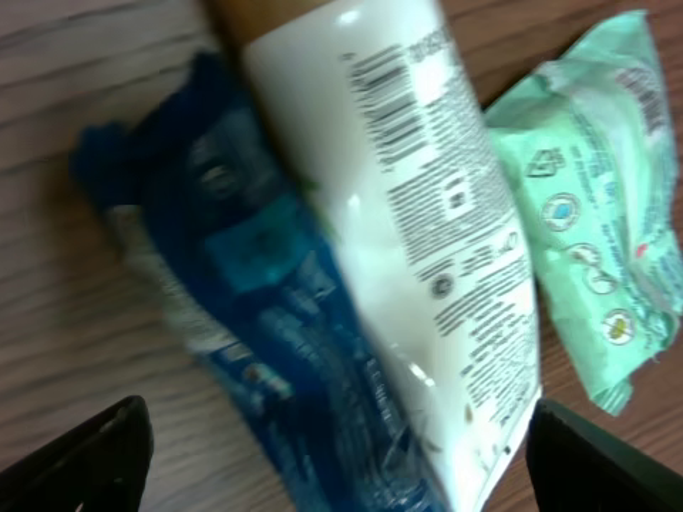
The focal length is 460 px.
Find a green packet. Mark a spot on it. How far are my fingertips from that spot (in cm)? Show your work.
Where the fingertips would meet: pixel (336, 423), depth ≈ 9.5 cm
Green packet: pixel (579, 125), depth ≈ 14.5 cm
Forward = object depth − fingertip depth = 14.5 − 9.5 = 5.0 cm
Right of the fingertips ≈ 7.7 cm
Down from the fingertips ≈ -7.5 cm
Distance = √(forward² + right² + down²) = √(5.0² + 7.7² + (-7.5)²) = 11.9 cm
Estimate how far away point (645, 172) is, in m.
0.16
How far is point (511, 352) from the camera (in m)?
0.14
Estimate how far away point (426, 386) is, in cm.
13.0
